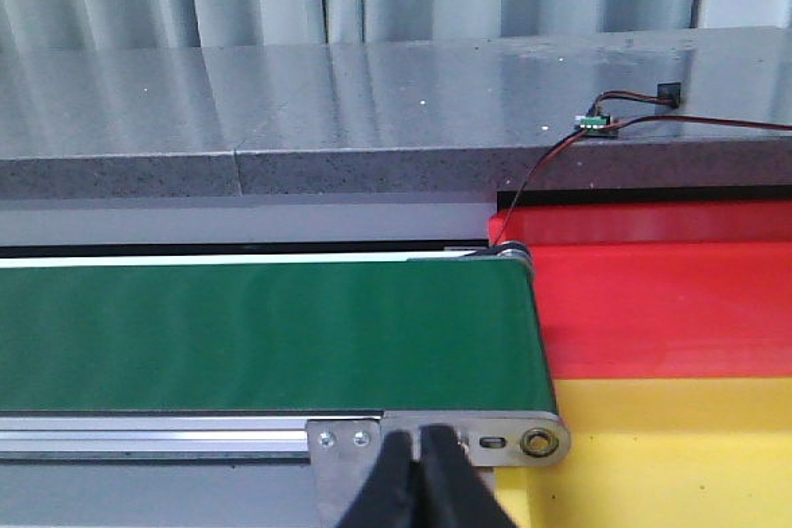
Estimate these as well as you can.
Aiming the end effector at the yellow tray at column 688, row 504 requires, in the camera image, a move down.
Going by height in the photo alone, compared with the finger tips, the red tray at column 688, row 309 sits higher.
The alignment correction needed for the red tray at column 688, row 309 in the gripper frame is 193 millimetres to the right and 104 millimetres down.
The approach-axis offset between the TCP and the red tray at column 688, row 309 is 351 millimetres.
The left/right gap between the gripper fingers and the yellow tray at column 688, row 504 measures 129 millimetres to the right.
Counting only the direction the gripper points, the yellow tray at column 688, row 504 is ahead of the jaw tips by 172 millimetres.
